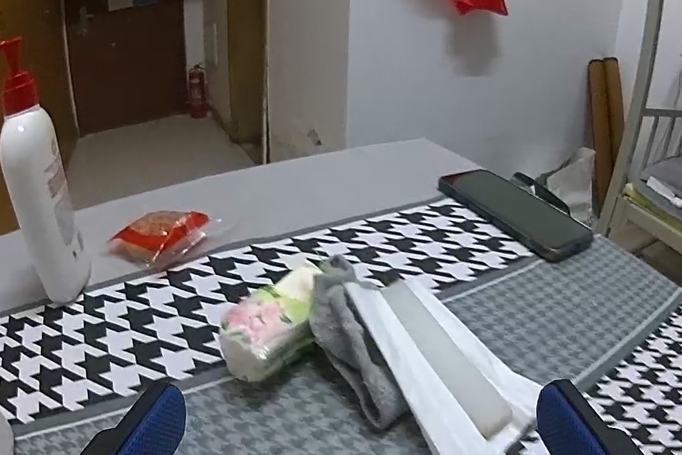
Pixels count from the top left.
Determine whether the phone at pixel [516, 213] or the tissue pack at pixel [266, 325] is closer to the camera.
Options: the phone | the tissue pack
the tissue pack
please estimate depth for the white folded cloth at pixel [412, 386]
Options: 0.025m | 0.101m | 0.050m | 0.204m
0.204m
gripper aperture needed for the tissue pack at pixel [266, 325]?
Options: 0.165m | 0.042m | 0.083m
0.042m
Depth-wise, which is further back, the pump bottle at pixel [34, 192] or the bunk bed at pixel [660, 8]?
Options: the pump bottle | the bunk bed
the bunk bed
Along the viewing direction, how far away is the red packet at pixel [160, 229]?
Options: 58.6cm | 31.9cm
31.9cm
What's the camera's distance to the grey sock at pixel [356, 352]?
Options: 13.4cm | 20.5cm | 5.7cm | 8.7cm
20.5cm
